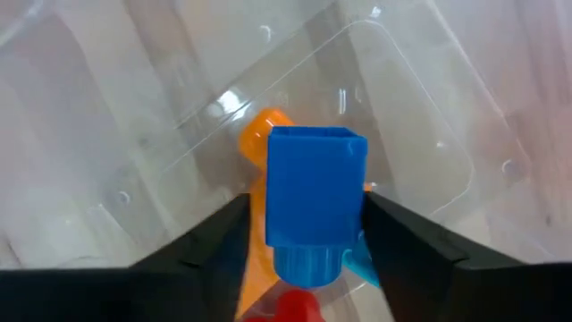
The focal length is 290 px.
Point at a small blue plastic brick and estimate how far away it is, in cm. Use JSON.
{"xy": [316, 155], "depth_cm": 9.1}
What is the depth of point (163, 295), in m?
0.04
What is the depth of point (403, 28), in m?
0.14
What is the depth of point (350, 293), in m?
0.18
